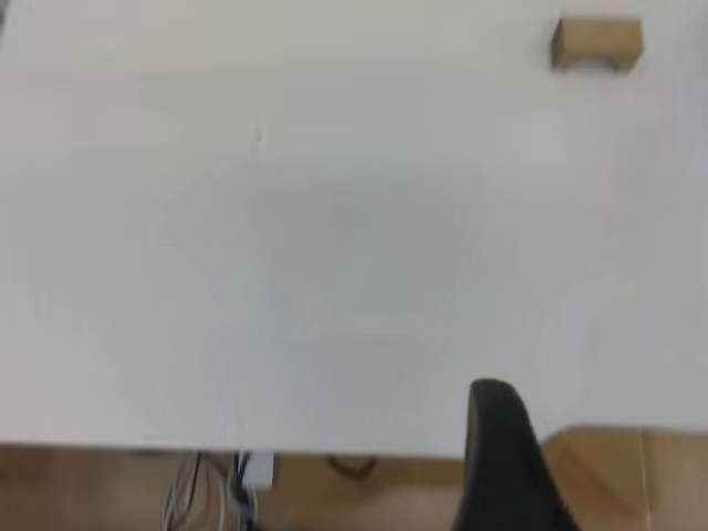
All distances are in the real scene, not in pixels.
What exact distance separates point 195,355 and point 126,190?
0.14 meters

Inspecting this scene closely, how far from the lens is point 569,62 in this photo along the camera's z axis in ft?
1.76

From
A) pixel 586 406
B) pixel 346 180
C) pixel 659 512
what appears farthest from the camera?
pixel 659 512

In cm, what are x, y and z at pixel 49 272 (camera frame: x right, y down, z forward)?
(-22.9, -0.1, 50.2)

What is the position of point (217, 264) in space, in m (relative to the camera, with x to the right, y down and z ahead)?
(-0.107, -0.006, 0.503)

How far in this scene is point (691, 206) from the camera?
0.51 metres

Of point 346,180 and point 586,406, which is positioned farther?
point 346,180

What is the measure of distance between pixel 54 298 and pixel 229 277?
4.97 inches

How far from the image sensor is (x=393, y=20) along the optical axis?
0.56 metres

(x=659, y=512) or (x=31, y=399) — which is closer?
(x=31, y=399)

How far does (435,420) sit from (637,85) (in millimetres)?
312

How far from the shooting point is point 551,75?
0.55 meters

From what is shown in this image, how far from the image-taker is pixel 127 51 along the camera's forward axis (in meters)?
0.56

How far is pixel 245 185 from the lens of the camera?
1.712 ft

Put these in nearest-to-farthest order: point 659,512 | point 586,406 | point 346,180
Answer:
point 586,406
point 346,180
point 659,512

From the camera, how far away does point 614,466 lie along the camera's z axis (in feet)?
3.90

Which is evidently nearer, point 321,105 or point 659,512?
point 321,105

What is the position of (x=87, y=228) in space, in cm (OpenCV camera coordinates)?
(-20.5, -3.4, 51.3)

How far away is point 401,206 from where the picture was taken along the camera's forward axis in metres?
0.52

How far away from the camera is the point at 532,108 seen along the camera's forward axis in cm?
53.8

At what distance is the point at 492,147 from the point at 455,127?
0.03 m

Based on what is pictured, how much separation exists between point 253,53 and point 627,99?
301 mm

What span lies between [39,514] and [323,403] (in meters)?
0.96
